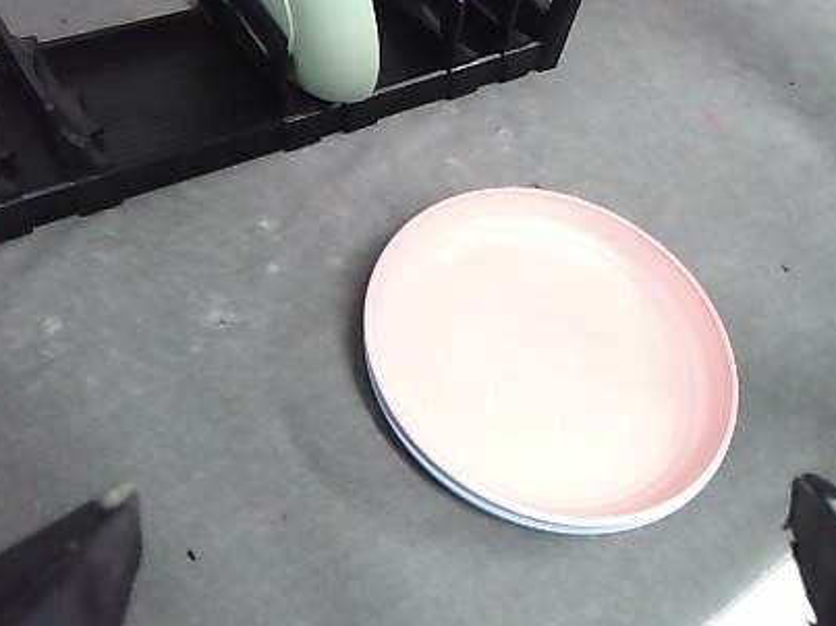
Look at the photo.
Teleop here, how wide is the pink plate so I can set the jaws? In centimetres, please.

20.1

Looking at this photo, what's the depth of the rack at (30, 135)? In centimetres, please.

51.7

